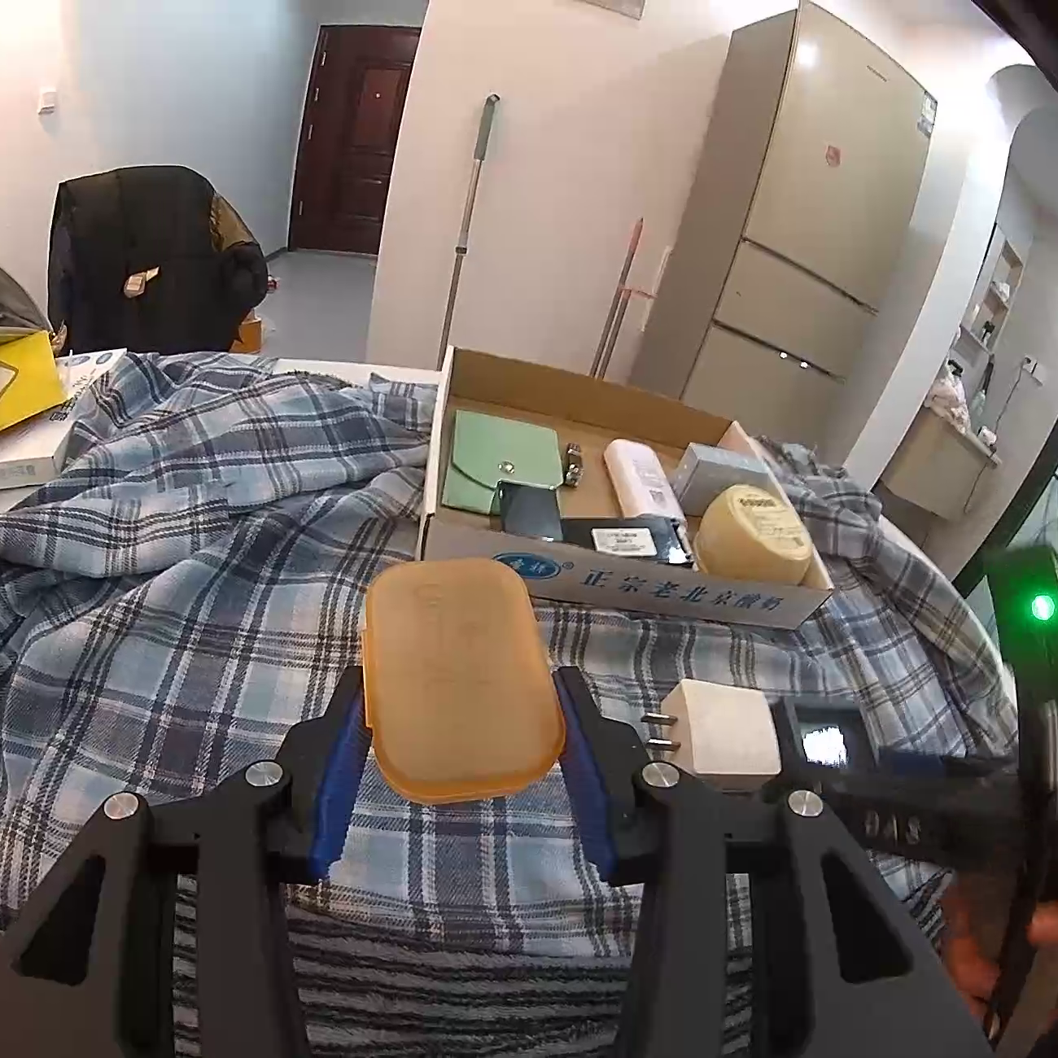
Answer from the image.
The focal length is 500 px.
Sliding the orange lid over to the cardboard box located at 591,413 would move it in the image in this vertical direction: up.
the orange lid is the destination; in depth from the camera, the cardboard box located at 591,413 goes closer
